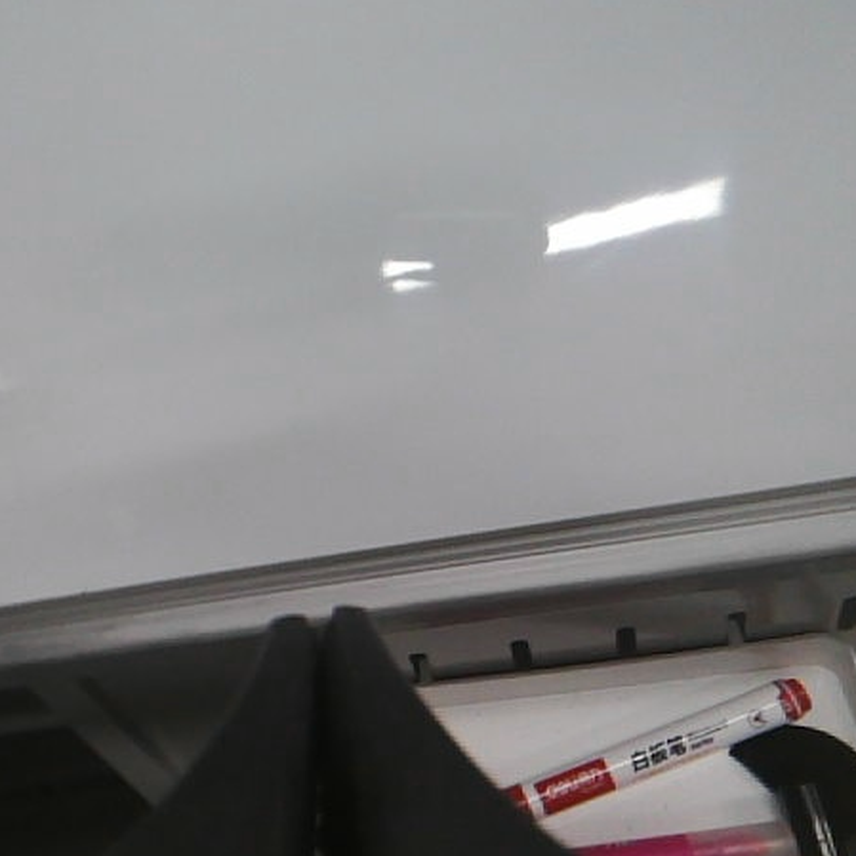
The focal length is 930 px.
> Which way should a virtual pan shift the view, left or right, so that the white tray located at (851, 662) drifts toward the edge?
left
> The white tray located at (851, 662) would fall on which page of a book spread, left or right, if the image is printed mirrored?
left
